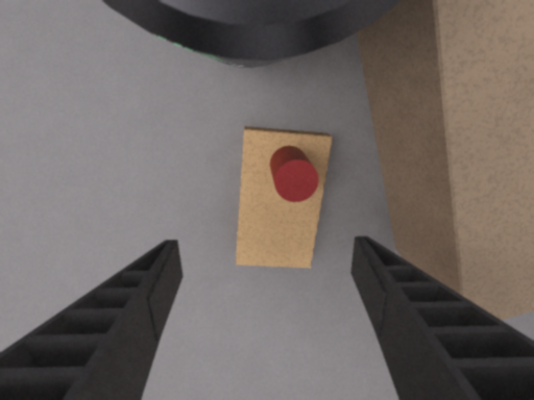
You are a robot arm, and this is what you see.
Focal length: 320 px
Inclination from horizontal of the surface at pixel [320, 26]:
45°
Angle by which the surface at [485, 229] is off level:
0°
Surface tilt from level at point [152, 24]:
45°
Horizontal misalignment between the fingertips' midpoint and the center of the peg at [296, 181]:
1in
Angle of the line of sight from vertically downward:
22°
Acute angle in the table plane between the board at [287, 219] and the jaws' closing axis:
84°
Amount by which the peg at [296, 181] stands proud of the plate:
1in
